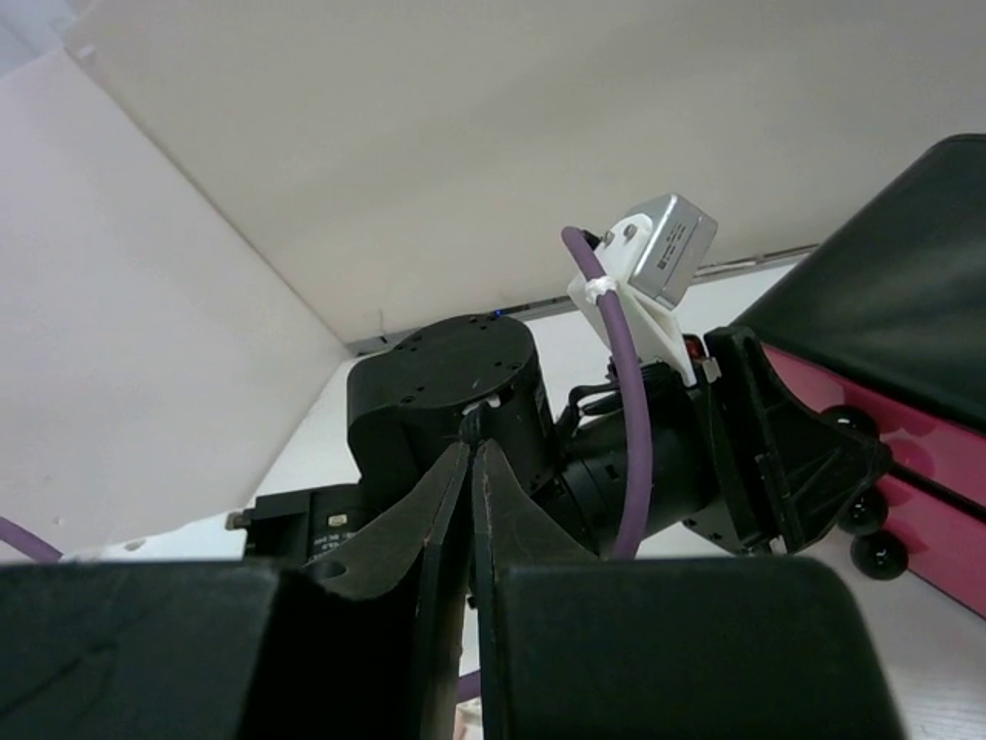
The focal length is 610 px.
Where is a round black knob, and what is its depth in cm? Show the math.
Pixel: (865, 517)
Edges: (849, 533), (883, 499)
Size in the image = √((883 - 849)² + (533 - 499)²) = 48 px
True size ≈ 2.4 cm
Distance = focal length × true size / size in the image = 610 × 2.4 / 48 = 30.5 cm
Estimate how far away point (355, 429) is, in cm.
19.8
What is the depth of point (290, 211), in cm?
87.5
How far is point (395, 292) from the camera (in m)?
0.933
